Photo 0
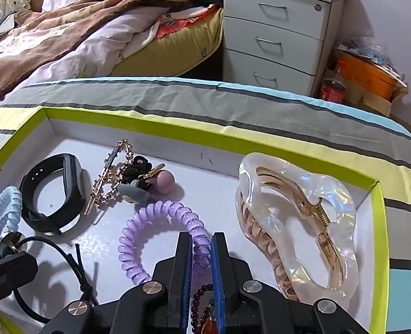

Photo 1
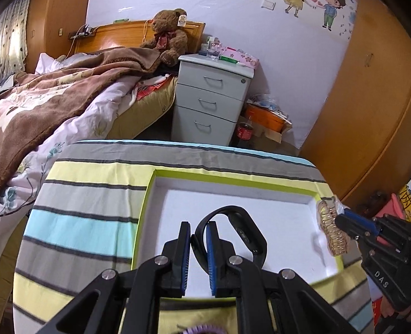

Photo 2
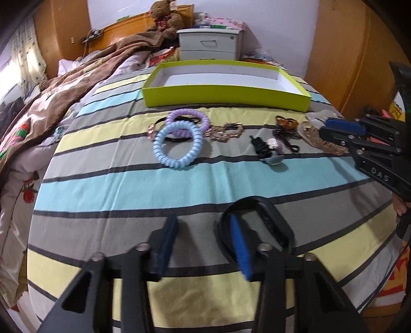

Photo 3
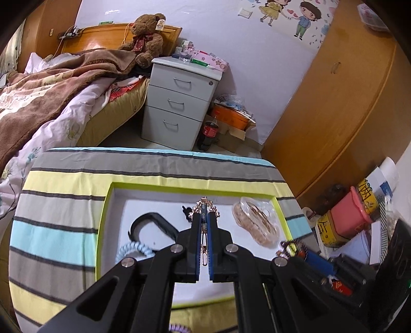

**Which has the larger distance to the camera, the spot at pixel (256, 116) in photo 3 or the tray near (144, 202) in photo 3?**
Comparing the tray near (144, 202) in photo 3 and the spot at pixel (256, 116) in photo 3, the more distant object is the spot at pixel (256, 116) in photo 3.

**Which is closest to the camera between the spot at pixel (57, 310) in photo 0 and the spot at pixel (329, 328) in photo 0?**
Between the spot at pixel (329, 328) in photo 0 and the spot at pixel (57, 310) in photo 0, the nearer to the camera turns out to be the spot at pixel (329, 328) in photo 0.

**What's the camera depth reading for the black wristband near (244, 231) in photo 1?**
From the look of it, the black wristband near (244, 231) in photo 1 is 12.7 centimeters from the camera.

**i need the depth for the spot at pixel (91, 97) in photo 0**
The camera's distance to the spot at pixel (91, 97) in photo 0 comes out to 24.5 centimeters.

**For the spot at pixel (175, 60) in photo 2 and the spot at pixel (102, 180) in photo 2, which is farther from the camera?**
Comparing the spot at pixel (102, 180) in photo 2 and the spot at pixel (175, 60) in photo 2, the more distant object is the spot at pixel (175, 60) in photo 2.

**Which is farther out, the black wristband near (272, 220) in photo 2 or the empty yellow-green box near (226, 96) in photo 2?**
Between the empty yellow-green box near (226, 96) in photo 2 and the black wristband near (272, 220) in photo 2, the one that lies farther from the camera is the empty yellow-green box.

